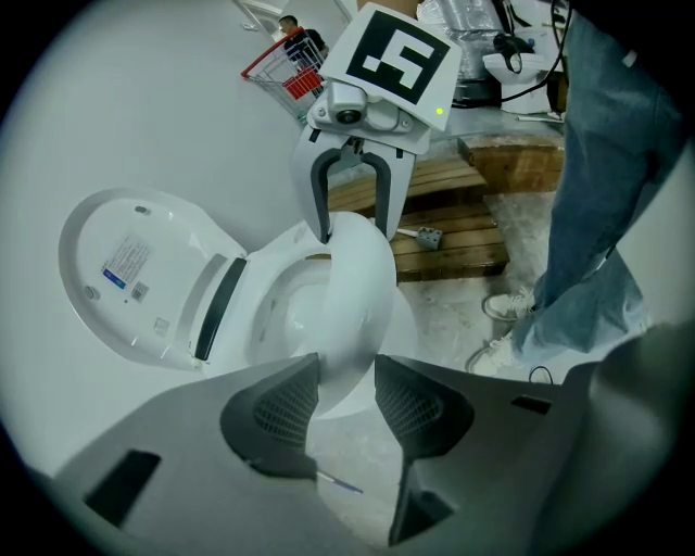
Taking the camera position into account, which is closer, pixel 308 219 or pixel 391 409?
pixel 391 409

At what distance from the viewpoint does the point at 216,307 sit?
1.186 feet

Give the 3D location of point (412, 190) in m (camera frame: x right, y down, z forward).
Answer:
(0.312, -0.418, 0.721)

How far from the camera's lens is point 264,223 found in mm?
734

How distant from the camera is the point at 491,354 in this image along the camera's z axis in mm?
419

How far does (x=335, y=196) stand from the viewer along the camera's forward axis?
1002 millimetres

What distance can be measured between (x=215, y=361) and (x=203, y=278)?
0.243 meters

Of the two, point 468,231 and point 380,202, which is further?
point 468,231

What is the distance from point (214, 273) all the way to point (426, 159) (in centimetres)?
117.1

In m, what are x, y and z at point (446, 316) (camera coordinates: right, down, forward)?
(0.386, 0.159, 0.577)

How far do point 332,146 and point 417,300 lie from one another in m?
0.658

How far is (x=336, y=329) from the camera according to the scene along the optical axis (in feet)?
0.357

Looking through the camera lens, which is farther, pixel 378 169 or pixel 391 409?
pixel 378 169

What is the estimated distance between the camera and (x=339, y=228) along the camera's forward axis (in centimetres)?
16.9

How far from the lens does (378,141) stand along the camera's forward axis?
0.110 metres

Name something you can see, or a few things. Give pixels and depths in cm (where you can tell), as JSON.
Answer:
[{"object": "wooden pallet", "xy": [457, 228], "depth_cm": 62.6}, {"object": "lid", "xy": [131, 272]}, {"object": "white toilet seat", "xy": [350, 316], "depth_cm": 10.9}, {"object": "bowl", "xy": [276, 316]}]

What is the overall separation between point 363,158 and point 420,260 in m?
0.586

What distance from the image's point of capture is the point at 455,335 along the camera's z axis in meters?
0.534
